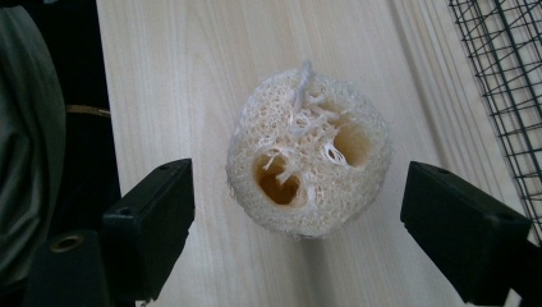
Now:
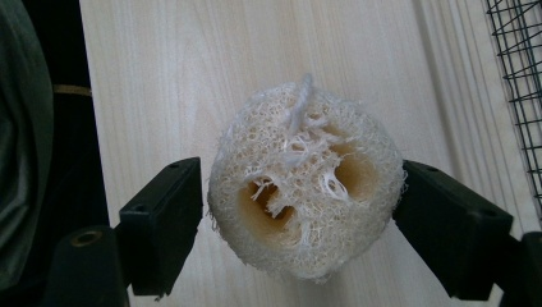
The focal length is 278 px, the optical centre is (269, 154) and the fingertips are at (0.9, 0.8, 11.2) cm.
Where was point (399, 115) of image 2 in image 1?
[388, 112]
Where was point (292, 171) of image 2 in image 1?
[297, 141]
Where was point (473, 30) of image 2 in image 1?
[446, 37]
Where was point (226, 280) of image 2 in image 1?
[237, 271]
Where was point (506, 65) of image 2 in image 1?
[477, 65]
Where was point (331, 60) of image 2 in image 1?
[325, 67]
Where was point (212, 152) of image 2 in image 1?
[221, 153]
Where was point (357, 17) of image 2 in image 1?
[345, 30]
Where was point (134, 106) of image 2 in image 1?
[148, 113]
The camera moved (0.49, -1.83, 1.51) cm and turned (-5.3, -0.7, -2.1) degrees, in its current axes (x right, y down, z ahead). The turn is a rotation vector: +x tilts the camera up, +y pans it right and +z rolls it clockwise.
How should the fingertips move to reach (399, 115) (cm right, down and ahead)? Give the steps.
Match in image 1: (388, 112)
Lens distortion: small
Without the rotation = (388, 112) rotated by (5.3, 0.7, 2.1) degrees = (396, 90)
Shift in y = 90 - 115 = -25 px
Pixels from centre = 90 - 154 = -64 px
Depth = (focal length * move down - pixels from centre * move ahead) / shift = (278 * (-1.83) - (-64) * 1.51) / (-25) = (-508.74 - (-96.64)) / (-25) = -412.1 / (-25) = 16.5 cm
Right of the camera = (x - centre x) * depth / focal length = (399 - 269) * 16.5 / 278 = 7.7 cm
Down from the camera = (y - centre y) * depth / focal length = (115 - 154) * 16.5 / 278 = -2.3 cm
From the fingertips = (right, down, depth) - fingertips = (7.7, -2.3, 16.5) - (0.9, 0.8, 11.2) = (6.8, -3.1, 5.3) cm
Between the fingers? no
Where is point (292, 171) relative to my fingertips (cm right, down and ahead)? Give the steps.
Match in image 1: (297, 141)
Lens distortion: small
Without the rotation = (297, 141) rotated by (5.3, 0.7, 2.1) degrees = (302, 116)
Shift in y = 116 - 171 = -55 px
Pixels from centre = 116 - 154 = -38 px
Depth = (focal length * move down - pixels from centre * move ahead) / shift = (278 * (-1.83) - (-38) * 1.51) / (-55) = (-508.74 - (-57.38)) / (-55) = -451.36 / (-55) = 8.2 cm
Right of the camera = (x - centre x) * depth / focal length = (292 - 269) * 8.2 / 278 = 0.7 cm
Down from the camera = (y - centre y) * depth / focal length = (171 - 154) * 8.2 / 278 = 0.5 cm
From the fingertips = (right, down, depth) - fingertips = (0.7, 0.5, 8.2) - (0.9, 0.8, 11.2) = (-0.2, -0.3, -3.0) cm
Between the fingers? maybe
